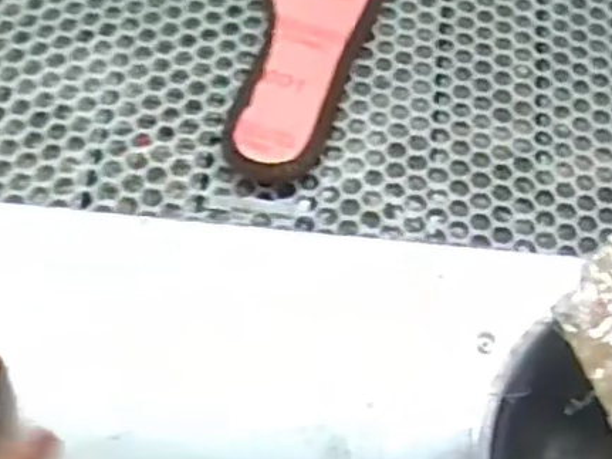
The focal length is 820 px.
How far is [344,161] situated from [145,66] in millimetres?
145

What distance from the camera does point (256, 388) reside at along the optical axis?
1.376 feet

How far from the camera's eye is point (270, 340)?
439 mm

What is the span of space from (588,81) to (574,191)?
89 mm

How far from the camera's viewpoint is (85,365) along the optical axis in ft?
1.417

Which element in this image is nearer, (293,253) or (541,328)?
(541,328)

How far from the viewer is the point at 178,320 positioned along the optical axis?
0.451 metres

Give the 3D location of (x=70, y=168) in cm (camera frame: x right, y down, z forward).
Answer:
(-13.8, -3.5, 51.3)

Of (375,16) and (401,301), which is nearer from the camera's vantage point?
(401,301)

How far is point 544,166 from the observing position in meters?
0.503

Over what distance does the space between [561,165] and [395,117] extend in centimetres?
10.9

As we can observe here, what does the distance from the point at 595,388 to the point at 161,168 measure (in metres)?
0.291

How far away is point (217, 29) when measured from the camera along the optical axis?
568 millimetres

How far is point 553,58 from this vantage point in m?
0.548

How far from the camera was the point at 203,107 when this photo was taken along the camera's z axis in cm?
53.4

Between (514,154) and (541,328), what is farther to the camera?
(514,154)

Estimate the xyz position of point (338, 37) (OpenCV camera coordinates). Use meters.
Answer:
(0.022, -0.123, 0.547)

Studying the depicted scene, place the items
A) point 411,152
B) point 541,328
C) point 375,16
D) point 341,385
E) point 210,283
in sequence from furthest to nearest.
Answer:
point 375,16, point 411,152, point 210,283, point 341,385, point 541,328

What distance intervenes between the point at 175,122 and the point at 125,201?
6.2 cm

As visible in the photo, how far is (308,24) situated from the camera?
0.556 metres

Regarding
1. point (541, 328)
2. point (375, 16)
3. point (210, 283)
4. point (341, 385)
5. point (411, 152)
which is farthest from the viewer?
point (375, 16)

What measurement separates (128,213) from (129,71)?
0.106 m

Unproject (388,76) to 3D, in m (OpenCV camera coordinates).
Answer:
(0.054, -0.099, 0.542)
